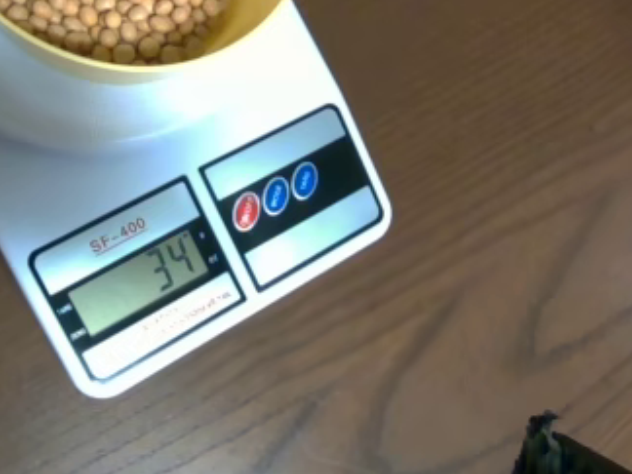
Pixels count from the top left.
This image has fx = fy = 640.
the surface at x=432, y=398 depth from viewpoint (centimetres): 30
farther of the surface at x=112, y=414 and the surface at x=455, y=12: surface at x=455, y=12
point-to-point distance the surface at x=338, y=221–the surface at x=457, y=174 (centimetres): 8
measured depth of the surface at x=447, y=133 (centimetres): 32
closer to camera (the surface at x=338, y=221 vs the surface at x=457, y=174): surface at x=338, y=221
